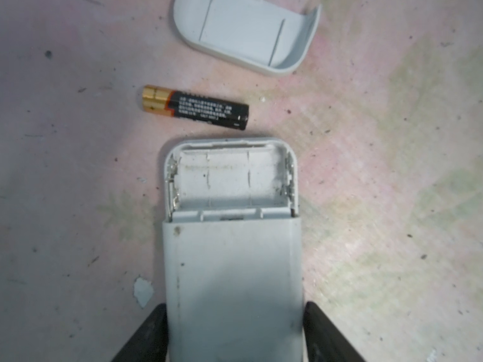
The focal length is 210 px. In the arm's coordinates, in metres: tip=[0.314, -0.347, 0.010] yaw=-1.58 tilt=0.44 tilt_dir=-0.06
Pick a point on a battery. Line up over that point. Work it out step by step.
Battery: pixel (163, 101)
Going straight down, the gripper lands at: (233, 313)
Error right in the picture ≈ -0.029 m
Error up in the picture ≈ 0.085 m
Picture right, in the arm's axes = (cos(yaw), sin(yaw)) = (cos(-1.58), sin(-1.58)) = (-0.009, -1.000)
Picture up, in the arm's axes = (-sin(yaw), cos(yaw)) = (1.000, -0.009)
Move = error right * picture right + error up * picture up = -0.029 * (-0.009, -1.000) + 0.085 * (1.000, -0.009) = (0.085, 0.028) m
Goal = tip + move = (0.314, -0.347) + (0.085, 0.028) = (0.399, -0.319) m
Distance to move = sqrt(0.085^2 + 0.028^2) = 0.089 m
Already lined up (within 0.02 m)? 0.089 >= 0.02, so no
